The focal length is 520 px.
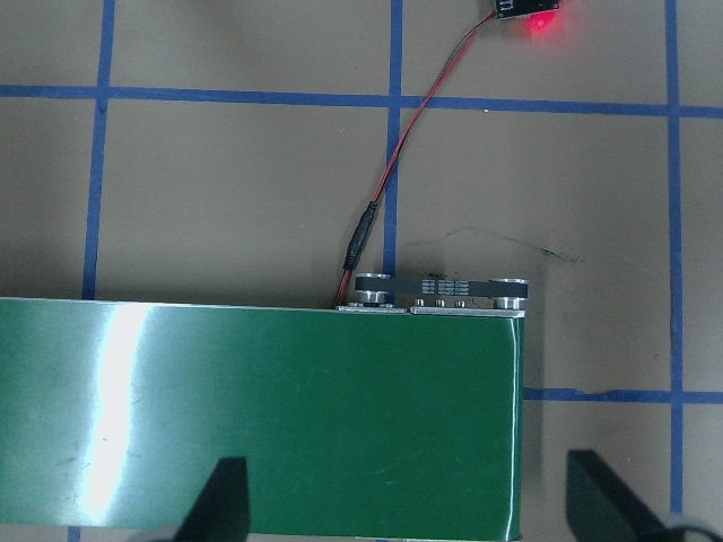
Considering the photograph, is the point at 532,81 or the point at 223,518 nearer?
the point at 223,518

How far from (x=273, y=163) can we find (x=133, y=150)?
4.55 inches

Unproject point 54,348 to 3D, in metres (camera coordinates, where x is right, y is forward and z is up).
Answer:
(-0.216, 0.362, -0.054)

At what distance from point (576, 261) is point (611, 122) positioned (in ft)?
0.40

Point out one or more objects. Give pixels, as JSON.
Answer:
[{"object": "red wire", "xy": [390, 167]}]

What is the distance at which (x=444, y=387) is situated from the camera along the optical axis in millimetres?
363

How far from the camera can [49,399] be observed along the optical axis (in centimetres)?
36.1

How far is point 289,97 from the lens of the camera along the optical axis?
43.5cm

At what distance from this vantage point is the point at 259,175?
43.1cm

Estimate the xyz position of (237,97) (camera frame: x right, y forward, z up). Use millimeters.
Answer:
(-107, 434, 144)

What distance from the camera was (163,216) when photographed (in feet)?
1.40

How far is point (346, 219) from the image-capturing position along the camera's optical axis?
43.1 cm

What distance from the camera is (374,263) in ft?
1.41

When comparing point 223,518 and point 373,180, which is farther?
point 373,180

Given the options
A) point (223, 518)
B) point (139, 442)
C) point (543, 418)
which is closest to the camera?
point (223, 518)

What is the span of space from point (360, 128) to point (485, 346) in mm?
205

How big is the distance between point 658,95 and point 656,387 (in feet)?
0.81

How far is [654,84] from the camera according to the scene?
444mm
